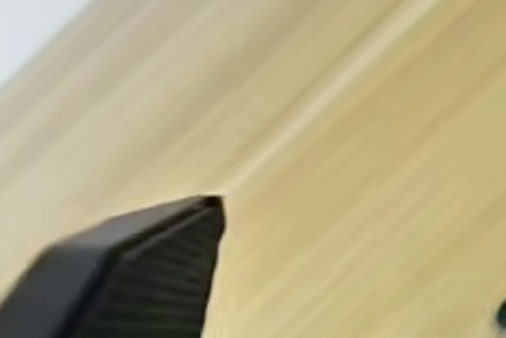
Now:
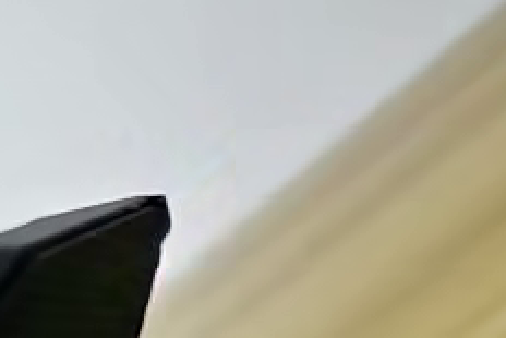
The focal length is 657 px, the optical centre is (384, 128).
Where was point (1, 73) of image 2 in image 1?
out of view
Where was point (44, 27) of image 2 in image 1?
out of view
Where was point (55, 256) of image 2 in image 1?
on the gripper
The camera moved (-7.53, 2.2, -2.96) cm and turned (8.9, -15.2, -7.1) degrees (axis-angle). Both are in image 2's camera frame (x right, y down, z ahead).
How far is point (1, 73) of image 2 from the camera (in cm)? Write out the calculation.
Match in image 1: out of view, so can't triangulate
Estimated depth ≈ 53.5 cm
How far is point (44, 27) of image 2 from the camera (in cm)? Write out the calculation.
Match in image 1: out of view, so can't triangulate
Estimated depth ≈ 52.4 cm
